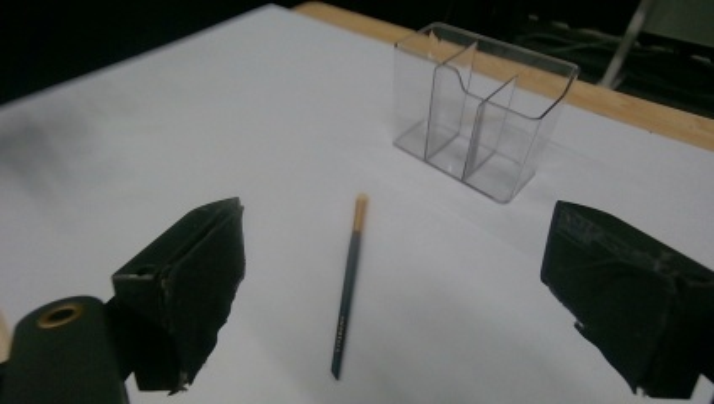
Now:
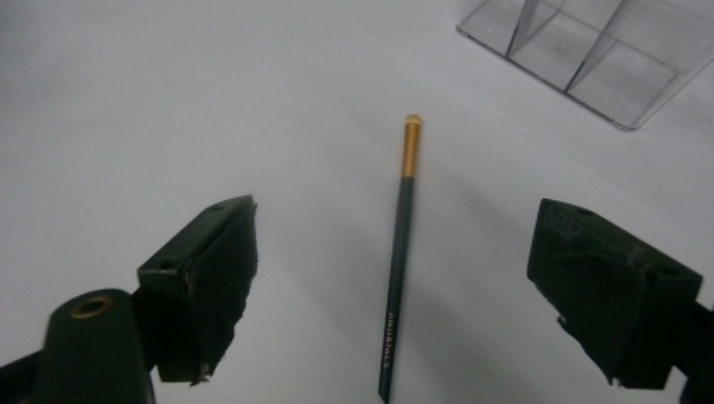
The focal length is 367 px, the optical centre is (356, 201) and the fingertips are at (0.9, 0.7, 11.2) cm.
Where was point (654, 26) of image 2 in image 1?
[515, 143]
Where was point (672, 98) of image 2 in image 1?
[529, 185]
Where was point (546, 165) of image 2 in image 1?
[451, 225]
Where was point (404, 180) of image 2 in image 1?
[354, 234]
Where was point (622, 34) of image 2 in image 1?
[496, 148]
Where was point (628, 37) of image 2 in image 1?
[501, 150]
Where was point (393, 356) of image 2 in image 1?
[343, 345]
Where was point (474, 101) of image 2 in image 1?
[404, 187]
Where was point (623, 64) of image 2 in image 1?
[498, 165]
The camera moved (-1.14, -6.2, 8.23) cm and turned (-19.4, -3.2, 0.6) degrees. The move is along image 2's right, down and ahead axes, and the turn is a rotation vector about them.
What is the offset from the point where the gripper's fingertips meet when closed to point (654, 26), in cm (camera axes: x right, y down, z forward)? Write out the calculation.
In image 1: (515, 143)
Lens distortion: small
Corrected for the turn = (515, 143) rotated by (19.4, 3.2, -0.6) degrees = (561, -3)
Shift in x = 561 − 654 = -93 px
Pixels from centre = 561 − 356 = 205 px
Depth = (focal length × move right − pixels from centre × move ahead) ÷ shift = (367 × (-1.14) − 205 × 8.23) ÷ (-93) = (-418.38 − 1687.15) ÷ (-93) = -2105.53 ÷ (-93) = 22.6 cm
Right of the camera ≈ 18.5 cm
Down from the camera ≈ -11.0 cm
From the fingertips = (right, down, depth) − fingertips = (18.5, -11.0, 22.6) − (0.9, 0.7, 11.2) = (17.6, -11.7, 11.4) cm
If I closed now, would that point be between the fingertips? no
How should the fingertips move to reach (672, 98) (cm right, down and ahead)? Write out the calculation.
In image 1: (529, 185)
Lens distortion: small
Corrected for the turn = (529, 185) rotated by (19.4, 3.2, -0.6) degrees = (569, 49)
Shift in x = 569 − 672 = -103 px
Pixels from centre = 569 − 356 = 213 px
Depth = (focal length × move right − pixels from centre × move ahead) ÷ shift = (367 × (-1.14) − 213 × 8.23) ÷ (-103) = (-418.38 − 1752.99) ÷ (-103) = -2171.37 ÷ (-103) = 21.1 cm
Right of the camera ≈ 18.4 cm
Down from the camera ≈ -6.0 cm
From the fingertips = (right, down, depth) − fingertips = (18.4, -6.0, 21.1) − (0.9, 0.7, 11.2) = (17.5, -6.7, 9.9) cm
If I closed now, would that point be between the fingertips? no
